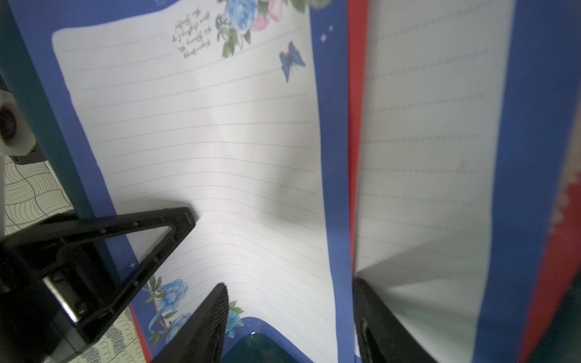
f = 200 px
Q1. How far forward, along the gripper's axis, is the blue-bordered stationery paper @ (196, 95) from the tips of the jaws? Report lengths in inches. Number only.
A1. 1.9

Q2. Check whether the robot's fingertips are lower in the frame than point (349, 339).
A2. nope

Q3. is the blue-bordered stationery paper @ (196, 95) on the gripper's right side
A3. nope

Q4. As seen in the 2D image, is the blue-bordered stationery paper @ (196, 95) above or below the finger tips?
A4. above

